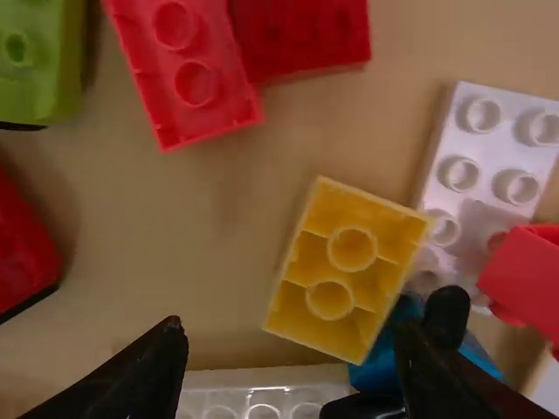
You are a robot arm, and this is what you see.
Does the extended centerline of the gripper come within 5 cm of the white brick located at (480, 156)? Yes or no? no
Before grasping the yellow brick located at (351, 250), does the gripper need to go left? Yes or no? no
As viewed from the wrist camera, by how much is the yellow brick located at (351, 250) above or below the gripper's line? Report lengths in centimeters. Use signs: + is up. 2.0
